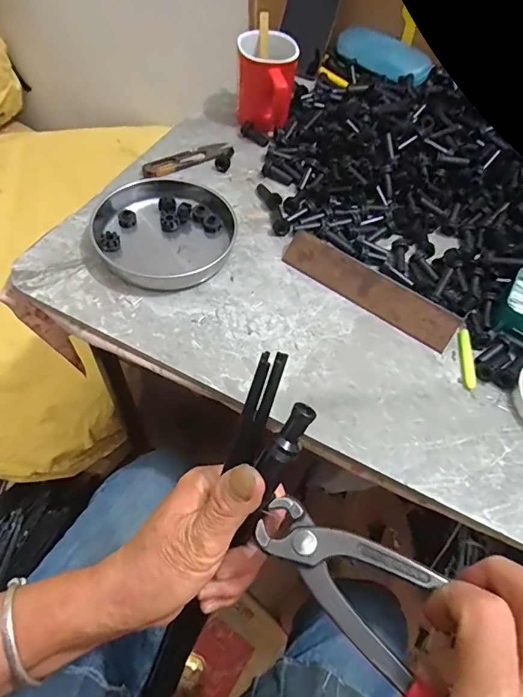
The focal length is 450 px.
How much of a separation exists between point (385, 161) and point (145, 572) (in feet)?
1.645

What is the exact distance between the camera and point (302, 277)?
18.32 inches

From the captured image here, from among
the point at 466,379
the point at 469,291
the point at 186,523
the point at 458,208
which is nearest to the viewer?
the point at 186,523

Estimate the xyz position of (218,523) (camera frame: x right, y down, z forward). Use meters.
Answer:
(-0.023, 0.091, 0.236)

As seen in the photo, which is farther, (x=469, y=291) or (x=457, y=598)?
(x=469, y=291)

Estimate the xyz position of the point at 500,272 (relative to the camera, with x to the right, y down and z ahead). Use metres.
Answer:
(0.251, -0.080, 0.473)

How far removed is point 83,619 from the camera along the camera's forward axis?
0.785 ft

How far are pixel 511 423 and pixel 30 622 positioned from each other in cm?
38.4

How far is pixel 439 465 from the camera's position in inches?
14.38

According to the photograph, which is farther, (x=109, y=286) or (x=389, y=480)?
(x=109, y=286)

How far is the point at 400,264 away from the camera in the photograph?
1.555 ft

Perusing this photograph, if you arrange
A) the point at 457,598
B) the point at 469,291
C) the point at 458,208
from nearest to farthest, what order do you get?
the point at 457,598 → the point at 469,291 → the point at 458,208

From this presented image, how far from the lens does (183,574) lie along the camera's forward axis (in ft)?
0.777

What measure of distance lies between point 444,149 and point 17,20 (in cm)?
121.8

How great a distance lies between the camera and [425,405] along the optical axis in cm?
39.5

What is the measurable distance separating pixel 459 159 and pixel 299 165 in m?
0.193

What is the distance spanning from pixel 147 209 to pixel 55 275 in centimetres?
12.6

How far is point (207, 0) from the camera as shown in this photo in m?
1.255

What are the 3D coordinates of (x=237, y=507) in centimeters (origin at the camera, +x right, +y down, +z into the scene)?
(-1.3, 8.2, 23.2)

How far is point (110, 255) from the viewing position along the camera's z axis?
0.456m

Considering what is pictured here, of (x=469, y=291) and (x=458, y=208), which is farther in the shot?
(x=458, y=208)

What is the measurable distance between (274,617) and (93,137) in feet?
3.528

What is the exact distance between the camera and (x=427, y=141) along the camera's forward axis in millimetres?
551
